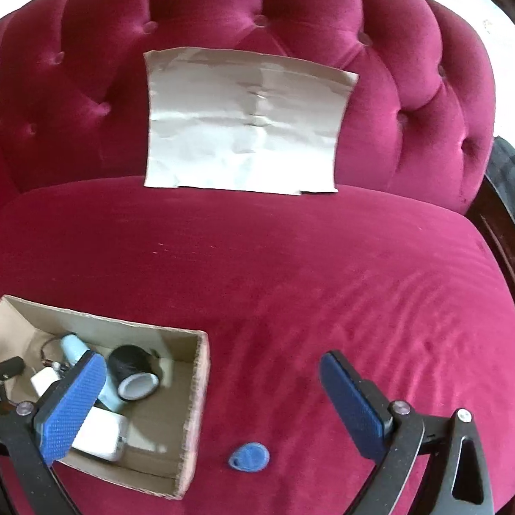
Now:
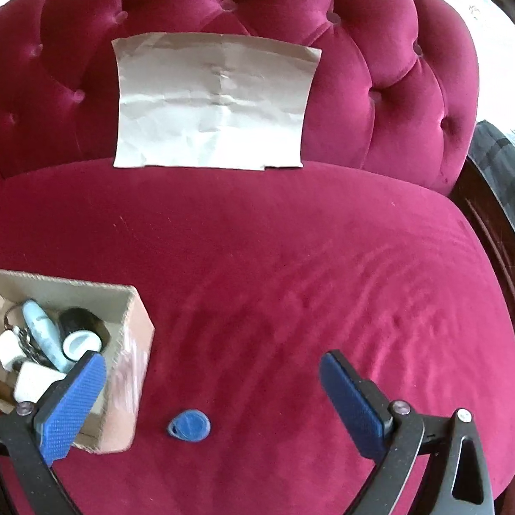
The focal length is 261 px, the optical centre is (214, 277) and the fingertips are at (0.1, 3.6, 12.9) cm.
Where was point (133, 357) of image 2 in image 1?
[200, 400]
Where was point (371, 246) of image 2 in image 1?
[405, 273]
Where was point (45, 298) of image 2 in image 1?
[90, 333]
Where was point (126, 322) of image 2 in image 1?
[199, 368]
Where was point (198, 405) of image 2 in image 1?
[256, 438]
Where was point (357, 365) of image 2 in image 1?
[395, 390]
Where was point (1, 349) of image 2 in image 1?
[39, 385]
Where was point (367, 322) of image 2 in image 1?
[404, 349]
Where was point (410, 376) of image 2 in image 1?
[439, 396]
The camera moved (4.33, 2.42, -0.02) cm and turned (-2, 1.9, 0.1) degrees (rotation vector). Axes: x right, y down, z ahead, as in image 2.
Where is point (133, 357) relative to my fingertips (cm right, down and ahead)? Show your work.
In image 1: (200, 400)
Lens distortion: too large to triangulate
Estimated depth ≈ 17.9 cm
Right of the camera ≈ -6.0 cm
Down from the camera ≈ 5.9 cm
Offset = (right, down, depth) - fingertips = (-6.0, 5.9, 17.9) - (0.1, 3.6, 12.9) = (-6.1, 2.3, 5.0) cm
Would closing now pinch that exact spot? no
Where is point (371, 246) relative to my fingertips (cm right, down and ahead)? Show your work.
In image 1: (405, 273)
Lens distortion: too large to triangulate
Estimated depth ≈ 28.2 cm
Right of the camera ≈ 19.7 cm
Down from the camera ≈ -3.9 cm
Offset = (right, down, depth) - fingertips = (19.7, -3.9, 28.2) - (0.1, 3.6, 12.9) = (19.6, -7.5, 15.3) cm
Would closing now pinch that exact spot? no
